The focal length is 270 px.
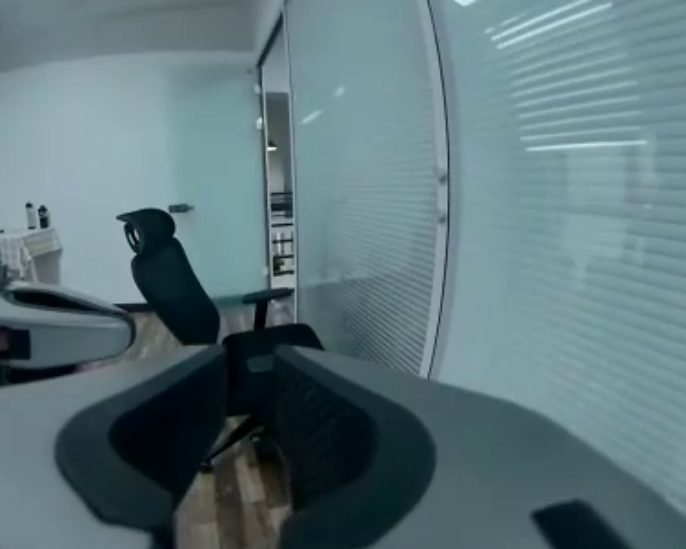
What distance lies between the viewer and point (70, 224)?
5.082 ft

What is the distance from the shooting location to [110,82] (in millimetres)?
1369

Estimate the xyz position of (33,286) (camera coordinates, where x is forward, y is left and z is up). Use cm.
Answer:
(12.5, 22.4, -2.4)

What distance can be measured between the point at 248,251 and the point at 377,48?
6.548 ft

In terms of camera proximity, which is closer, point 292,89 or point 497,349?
point 497,349

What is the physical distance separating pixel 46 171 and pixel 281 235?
88.87 inches

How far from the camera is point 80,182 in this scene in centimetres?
150.1

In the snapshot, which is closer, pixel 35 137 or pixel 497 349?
pixel 497 349

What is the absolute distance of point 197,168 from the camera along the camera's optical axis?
1955mm

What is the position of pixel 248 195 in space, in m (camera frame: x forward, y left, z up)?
(2.227, 0.812, 0.686)

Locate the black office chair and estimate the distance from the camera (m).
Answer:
[179,275], 0.957 m

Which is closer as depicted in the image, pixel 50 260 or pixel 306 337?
pixel 306 337

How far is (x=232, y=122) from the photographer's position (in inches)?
78.14

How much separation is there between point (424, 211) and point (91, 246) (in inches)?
98.92

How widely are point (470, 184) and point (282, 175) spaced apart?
6.690 feet

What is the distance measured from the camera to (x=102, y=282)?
72.16 inches

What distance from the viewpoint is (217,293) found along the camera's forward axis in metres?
2.35

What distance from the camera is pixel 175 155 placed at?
6.027ft
